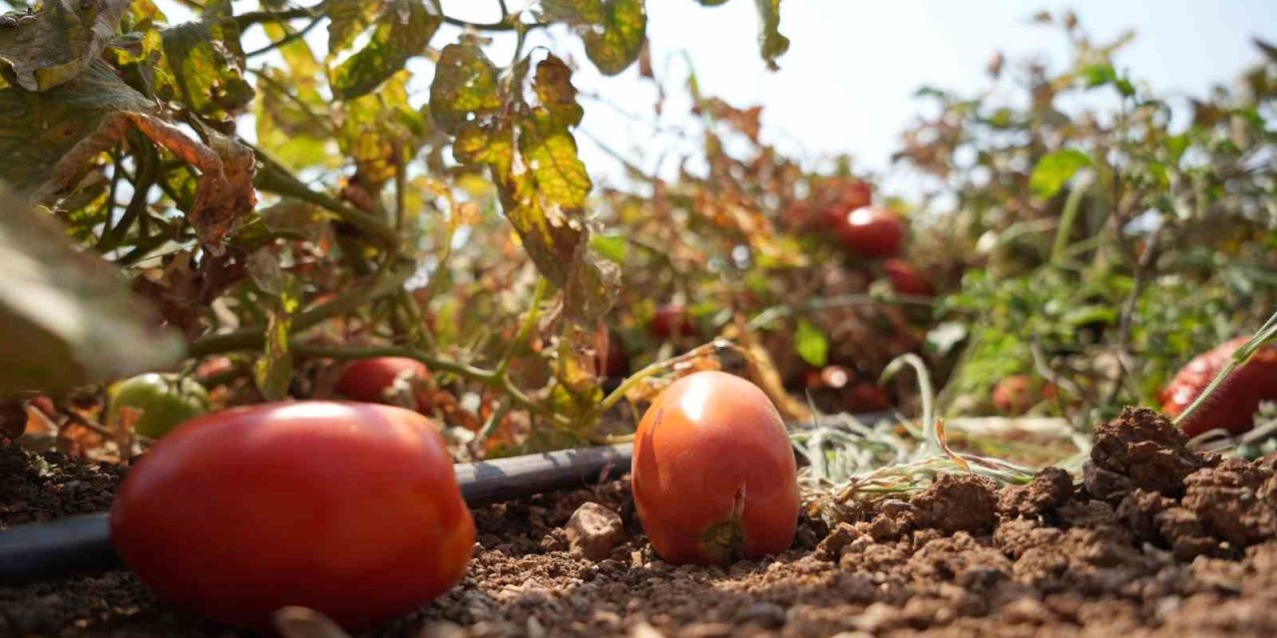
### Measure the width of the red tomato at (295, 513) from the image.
about 46mm

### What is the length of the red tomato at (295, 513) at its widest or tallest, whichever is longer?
about 83mm

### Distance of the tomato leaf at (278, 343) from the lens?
about 427mm

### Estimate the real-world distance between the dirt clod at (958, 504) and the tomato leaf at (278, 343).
about 225mm

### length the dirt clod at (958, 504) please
about 23mm

